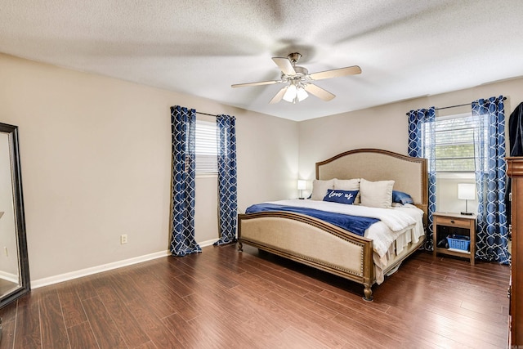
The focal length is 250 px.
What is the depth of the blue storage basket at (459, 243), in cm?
345.3
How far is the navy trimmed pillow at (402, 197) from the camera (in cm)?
386.5
